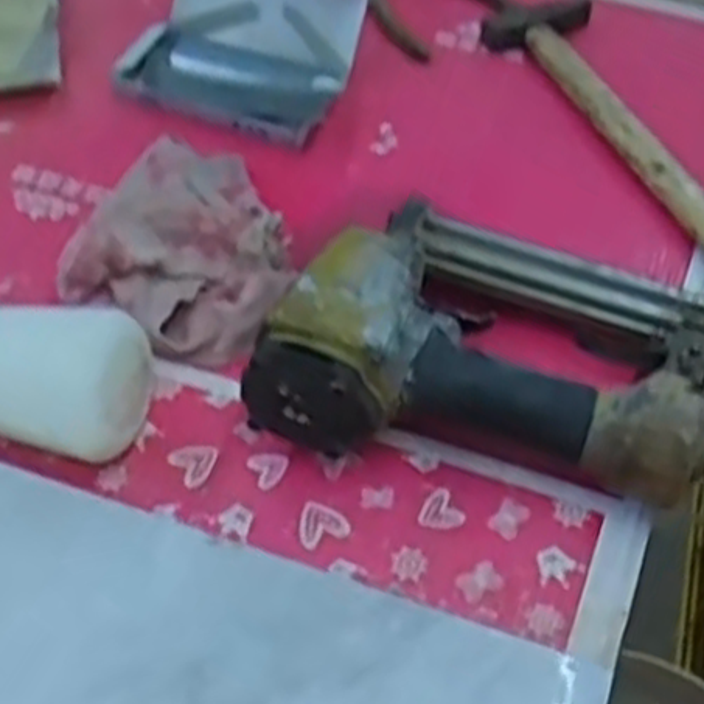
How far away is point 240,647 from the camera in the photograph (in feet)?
1.400

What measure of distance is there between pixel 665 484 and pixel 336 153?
11.91 inches

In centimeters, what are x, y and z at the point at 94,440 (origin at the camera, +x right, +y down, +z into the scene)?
(-10.9, 3.8, 47.5)

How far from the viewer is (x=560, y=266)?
21.70 inches

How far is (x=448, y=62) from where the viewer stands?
0.723m

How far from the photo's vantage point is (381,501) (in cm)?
48.8

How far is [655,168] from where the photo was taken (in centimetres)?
62.4

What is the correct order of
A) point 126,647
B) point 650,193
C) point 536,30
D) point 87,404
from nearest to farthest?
point 126,647, point 87,404, point 650,193, point 536,30

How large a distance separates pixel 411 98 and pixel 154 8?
0.589ft

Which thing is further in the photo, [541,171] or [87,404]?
[541,171]

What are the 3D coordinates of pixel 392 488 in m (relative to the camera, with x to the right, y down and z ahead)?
(0.018, 0.061, 0.491)

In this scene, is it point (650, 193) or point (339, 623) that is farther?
point (650, 193)

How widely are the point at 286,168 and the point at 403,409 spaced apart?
0.230 metres

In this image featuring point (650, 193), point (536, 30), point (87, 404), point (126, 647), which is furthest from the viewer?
point (536, 30)

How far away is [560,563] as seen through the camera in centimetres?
46.9

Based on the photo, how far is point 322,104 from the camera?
2.182 feet

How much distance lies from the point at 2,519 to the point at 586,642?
0.244m

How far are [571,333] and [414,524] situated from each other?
128 millimetres

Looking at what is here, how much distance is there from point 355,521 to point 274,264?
146 millimetres

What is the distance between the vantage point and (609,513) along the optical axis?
48.4 centimetres

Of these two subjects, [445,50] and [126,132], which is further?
[445,50]

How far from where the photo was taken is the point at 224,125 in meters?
0.661

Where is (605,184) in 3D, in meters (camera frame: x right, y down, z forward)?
(0.147, -0.098, 0.648)
